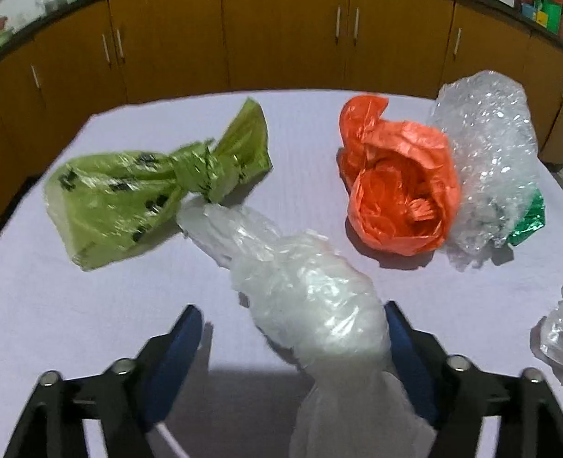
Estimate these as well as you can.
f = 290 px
Query: dist the long crumpled white plastic bag seen at (316, 302) to the orange bag seen at (400, 182)?
1. 13.1 cm
2. 8.4 cm
Result: 2
Query: I'd like the distance from the camera to the knotted green bag seen at (131, 195).
1. 38.2 cm
2. 23.5 cm
3. 61.9 cm
4. 14.5 cm
Result: 4
Query: Find out if the long crumpled white plastic bag seen at (316, 302) is farther than 4 cm from the camera
1. Yes
2. No
Result: 1
